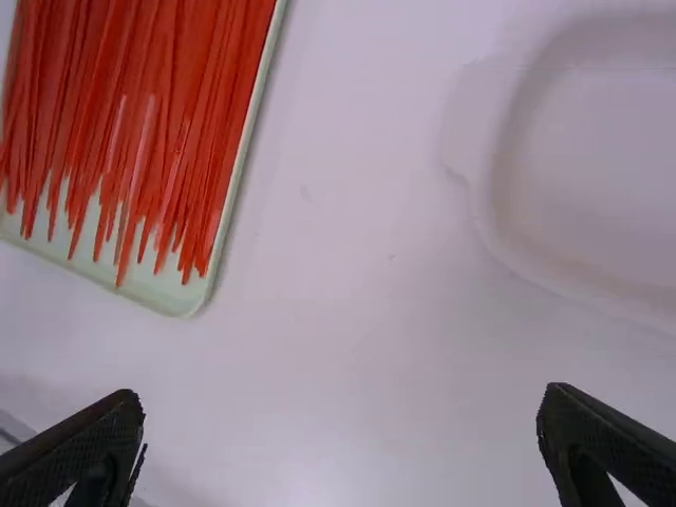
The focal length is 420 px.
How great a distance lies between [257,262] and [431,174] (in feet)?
0.448

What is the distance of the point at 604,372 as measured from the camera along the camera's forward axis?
231mm

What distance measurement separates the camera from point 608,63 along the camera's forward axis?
0.222 m

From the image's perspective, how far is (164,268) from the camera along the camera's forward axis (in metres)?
0.327

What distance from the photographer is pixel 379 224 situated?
271 mm

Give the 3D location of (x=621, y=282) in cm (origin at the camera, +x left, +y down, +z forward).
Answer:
(-15.3, 1.3, 22.2)

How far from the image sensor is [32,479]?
63 mm

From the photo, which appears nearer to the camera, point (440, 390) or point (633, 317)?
point (633, 317)

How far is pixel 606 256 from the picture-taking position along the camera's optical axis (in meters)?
0.227

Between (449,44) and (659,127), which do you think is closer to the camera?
(659,127)

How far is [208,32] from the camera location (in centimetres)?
30.0

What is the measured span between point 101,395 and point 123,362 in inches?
1.57

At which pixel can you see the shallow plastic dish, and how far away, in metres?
(590, 191), 0.229 metres

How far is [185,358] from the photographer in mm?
326

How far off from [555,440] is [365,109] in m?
0.231

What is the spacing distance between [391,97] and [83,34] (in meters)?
0.272

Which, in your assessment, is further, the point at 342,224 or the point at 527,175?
the point at 342,224

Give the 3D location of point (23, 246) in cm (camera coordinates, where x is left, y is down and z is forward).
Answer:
(29.3, -1.1, 38.0)
